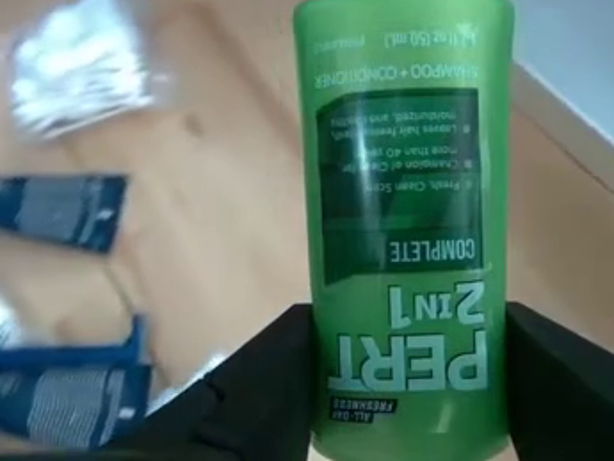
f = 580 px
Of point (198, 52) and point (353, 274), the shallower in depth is point (353, 274).
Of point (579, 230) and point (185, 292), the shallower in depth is point (579, 230).
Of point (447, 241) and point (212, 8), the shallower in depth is point (447, 241).
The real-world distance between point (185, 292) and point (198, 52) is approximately 13.9 cm.
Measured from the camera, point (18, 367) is 29.5 cm away.
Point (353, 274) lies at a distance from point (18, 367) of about 26.1 cm.
